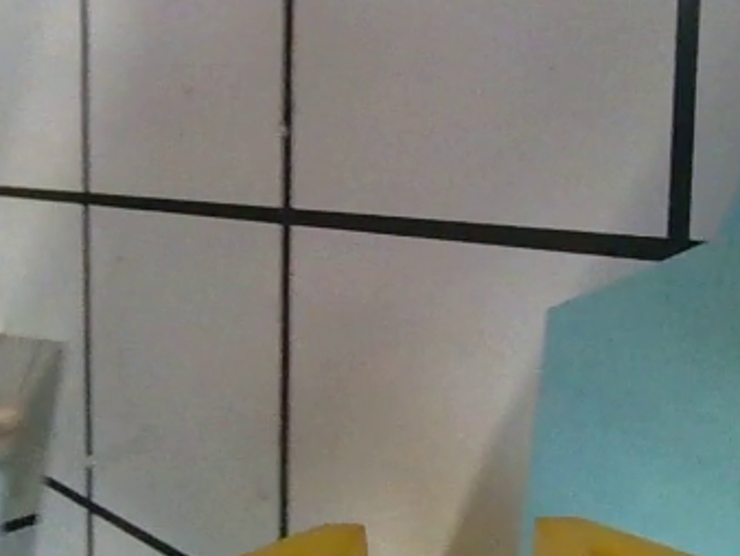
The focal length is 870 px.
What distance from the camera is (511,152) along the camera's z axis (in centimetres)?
16.0

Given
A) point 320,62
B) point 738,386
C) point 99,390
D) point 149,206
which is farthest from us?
point 99,390

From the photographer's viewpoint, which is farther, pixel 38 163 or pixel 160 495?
pixel 38 163

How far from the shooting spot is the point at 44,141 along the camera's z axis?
0.297 m

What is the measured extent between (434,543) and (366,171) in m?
0.080

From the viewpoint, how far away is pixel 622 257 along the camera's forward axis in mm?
145

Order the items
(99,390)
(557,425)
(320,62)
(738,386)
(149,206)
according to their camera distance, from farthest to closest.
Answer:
(99,390)
(149,206)
(320,62)
(557,425)
(738,386)

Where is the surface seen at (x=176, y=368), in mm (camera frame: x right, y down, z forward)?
(-54, 25, 248)

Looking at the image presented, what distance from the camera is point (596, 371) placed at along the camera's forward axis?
15.0cm

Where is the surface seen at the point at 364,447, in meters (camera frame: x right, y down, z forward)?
(-0.001, 0.038, 0.195)

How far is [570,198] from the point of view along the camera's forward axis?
151 mm

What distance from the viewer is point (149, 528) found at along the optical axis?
265 mm

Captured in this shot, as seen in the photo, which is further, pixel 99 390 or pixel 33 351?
pixel 99 390

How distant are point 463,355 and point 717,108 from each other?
69 millimetres

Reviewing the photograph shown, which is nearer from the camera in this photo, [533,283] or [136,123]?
[533,283]

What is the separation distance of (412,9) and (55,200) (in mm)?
166

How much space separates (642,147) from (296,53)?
9.2 cm

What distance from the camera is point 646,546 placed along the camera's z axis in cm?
8.1

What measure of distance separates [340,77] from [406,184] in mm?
31

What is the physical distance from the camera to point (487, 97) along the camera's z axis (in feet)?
0.533

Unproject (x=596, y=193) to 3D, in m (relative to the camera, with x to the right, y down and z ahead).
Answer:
(0.039, -0.015, 0.147)

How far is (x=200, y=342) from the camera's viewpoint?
238 mm

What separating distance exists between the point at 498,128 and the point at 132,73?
13.5 centimetres
